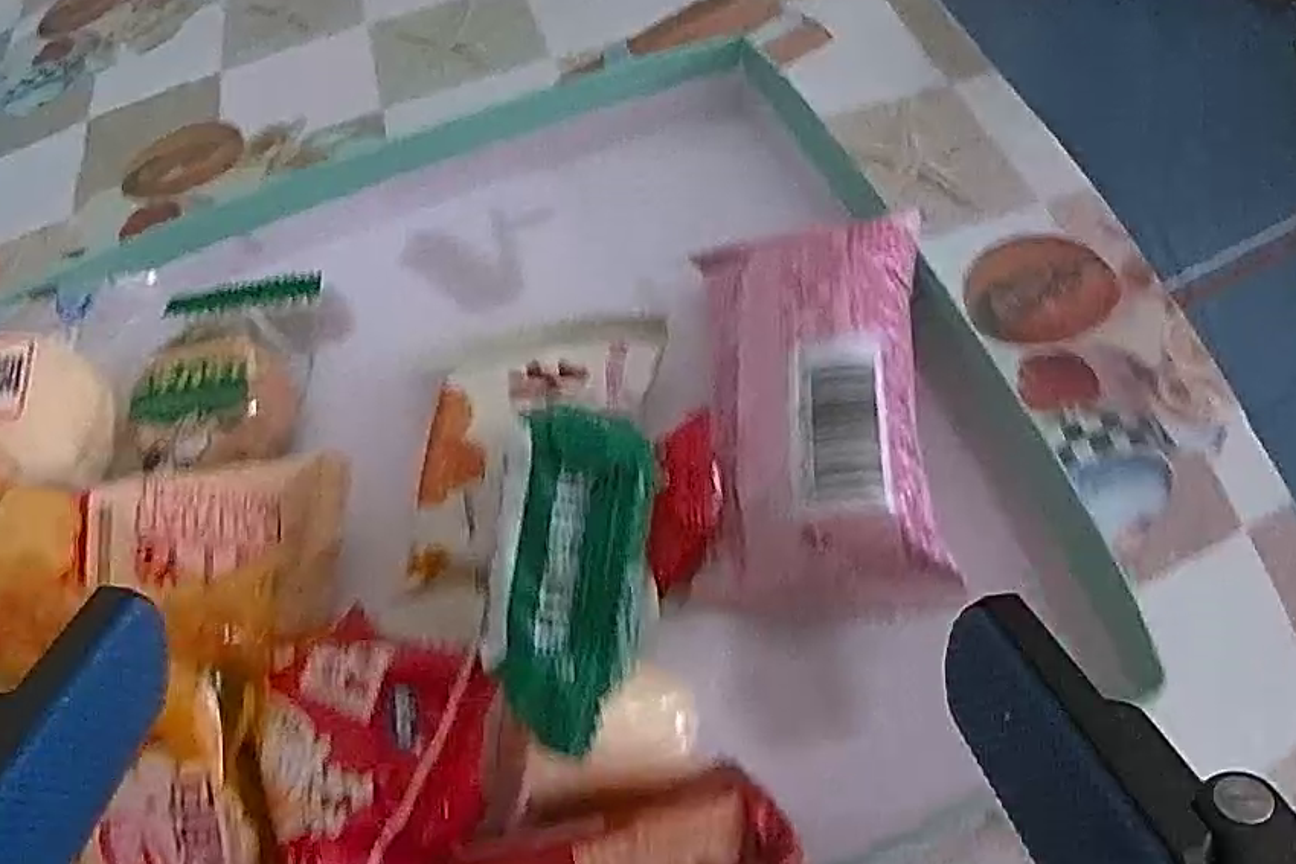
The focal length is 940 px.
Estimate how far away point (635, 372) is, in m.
0.238
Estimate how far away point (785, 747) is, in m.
0.193
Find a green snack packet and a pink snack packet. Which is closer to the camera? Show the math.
Green snack packet: at (571, 582), depth ≈ 14.3 cm
Pink snack packet: at (816, 384), depth ≈ 19.9 cm
Depths: 14.3 < 19.9
Closer: green snack packet
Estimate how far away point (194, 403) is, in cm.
24.6
